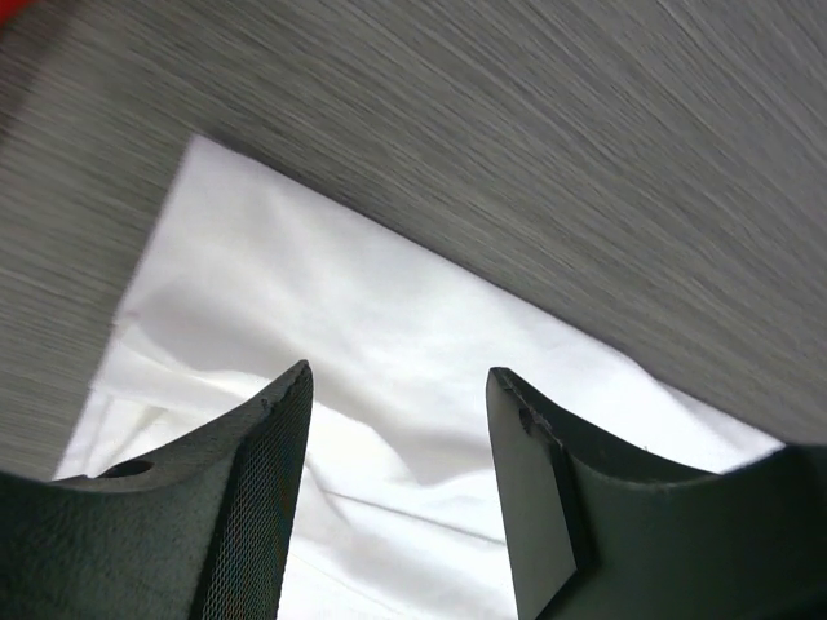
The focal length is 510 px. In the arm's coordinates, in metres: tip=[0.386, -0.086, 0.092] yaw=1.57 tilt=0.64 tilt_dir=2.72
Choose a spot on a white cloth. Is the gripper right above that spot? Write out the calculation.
White cloth: at (262, 277)
Where the gripper would land: (353, 305)
Offset right in the picture: about -0.037 m
Offset up in the picture: about 0.014 m
Picture right, in the arm's axes = (cos(yaw), sin(yaw)) = (cos(1.57), sin(1.57)) = (0.001, 1.000)
Picture up, in the arm's axes = (-sin(yaw), cos(yaw)) = (-1.000, 0.001)
Move = offset right * picture right + offset up * picture up = -0.037 * (0.001, 1.000) + 0.014 * (-1.000, 0.001) = (-0.014, -0.037) m
Goal = tip + move = (0.386, -0.086) + (-0.014, -0.037) = (0.372, -0.123) m
Distance to move = sqrt((-0.014)^2 + (-0.037)^2) = 0.040 m
Lined up (within 0.02 m)? 0.040 >= 0.02, so no
